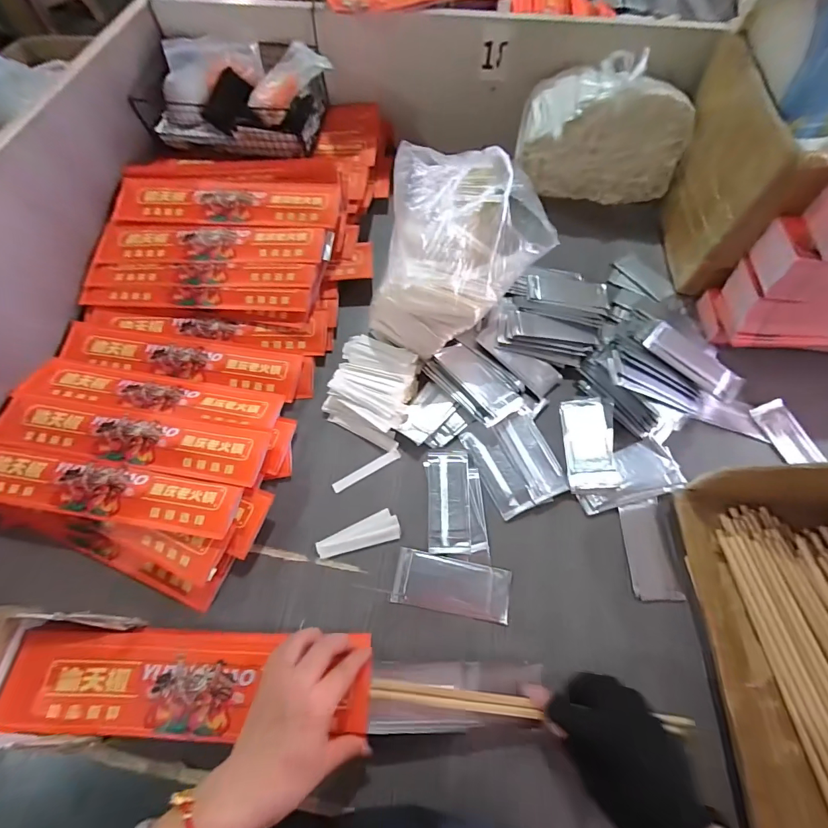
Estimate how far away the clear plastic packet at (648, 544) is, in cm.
45.4
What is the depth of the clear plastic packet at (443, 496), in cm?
47.3
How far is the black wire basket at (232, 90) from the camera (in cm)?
64.6
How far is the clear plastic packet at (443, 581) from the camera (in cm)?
43.7
